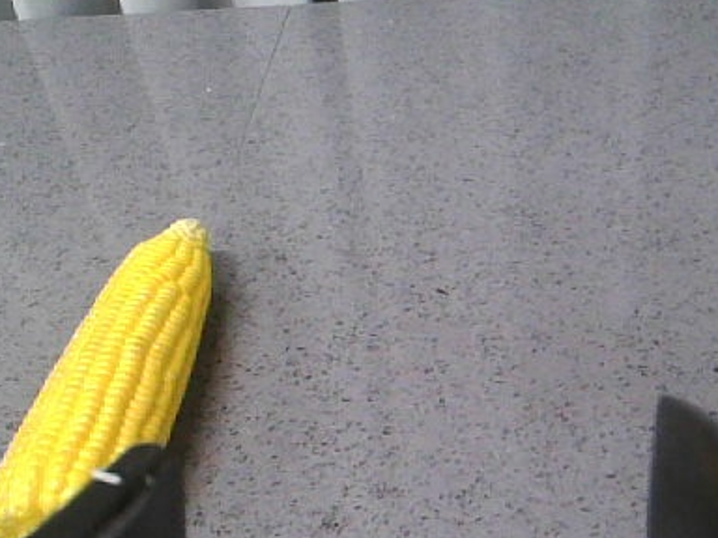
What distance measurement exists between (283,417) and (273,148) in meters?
0.218

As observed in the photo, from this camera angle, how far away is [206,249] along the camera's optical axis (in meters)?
0.429

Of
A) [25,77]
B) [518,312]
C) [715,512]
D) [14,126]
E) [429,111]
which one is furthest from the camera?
[25,77]

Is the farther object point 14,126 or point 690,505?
point 14,126

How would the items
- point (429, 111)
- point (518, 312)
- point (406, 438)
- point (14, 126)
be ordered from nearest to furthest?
point (406, 438) → point (518, 312) → point (429, 111) → point (14, 126)

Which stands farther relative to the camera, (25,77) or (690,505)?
(25,77)

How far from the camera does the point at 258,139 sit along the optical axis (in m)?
0.561

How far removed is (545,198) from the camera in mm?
478

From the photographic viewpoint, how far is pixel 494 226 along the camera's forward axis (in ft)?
1.522

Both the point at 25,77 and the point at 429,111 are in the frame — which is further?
the point at 25,77

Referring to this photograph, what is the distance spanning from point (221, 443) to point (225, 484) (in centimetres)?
2.1

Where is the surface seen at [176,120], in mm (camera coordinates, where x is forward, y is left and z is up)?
(591, 116, 95)

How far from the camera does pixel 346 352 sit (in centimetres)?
40.4

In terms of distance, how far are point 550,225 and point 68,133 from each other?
1.033 feet

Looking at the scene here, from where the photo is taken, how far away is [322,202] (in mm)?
498

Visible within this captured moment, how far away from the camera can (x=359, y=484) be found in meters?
0.346

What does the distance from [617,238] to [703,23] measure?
25.6 cm

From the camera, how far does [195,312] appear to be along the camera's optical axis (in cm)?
39.3

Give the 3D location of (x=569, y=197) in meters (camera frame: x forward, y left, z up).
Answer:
(0.477, -0.110, 0.038)

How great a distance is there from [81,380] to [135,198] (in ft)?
0.656

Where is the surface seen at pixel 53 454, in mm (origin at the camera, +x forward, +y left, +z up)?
(315, 102, -62)

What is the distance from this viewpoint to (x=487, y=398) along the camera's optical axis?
0.372 meters

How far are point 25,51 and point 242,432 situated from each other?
0.447 meters
